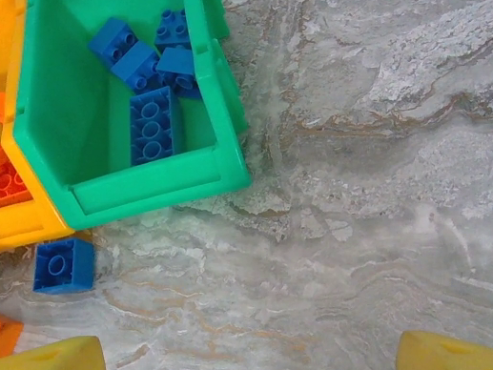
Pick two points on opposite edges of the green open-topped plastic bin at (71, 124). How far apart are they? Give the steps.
True span: about 12.8 cm
Edge pixels: (16, 108), (238, 92)
Apparent span = sqrt((238 - 16)^2 + (108 - 92)^2) = 223 px
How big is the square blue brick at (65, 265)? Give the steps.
True span: about 3.7 cm
Edge pixels: (35, 265), (93, 265)
Apparent span = 93 - 35 = 58 px
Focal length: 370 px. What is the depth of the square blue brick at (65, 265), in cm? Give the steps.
Depth = focal length * true span / apparent span = 370 * 3.7 / 58 = 23.6 cm
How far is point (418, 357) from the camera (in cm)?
8.3
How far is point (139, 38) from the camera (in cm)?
30.3
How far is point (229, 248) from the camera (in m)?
0.235
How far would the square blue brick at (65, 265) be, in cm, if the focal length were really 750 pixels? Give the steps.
Depth = focal length * true span / apparent span = 750 * 3.7 / 58 = 47.8 cm
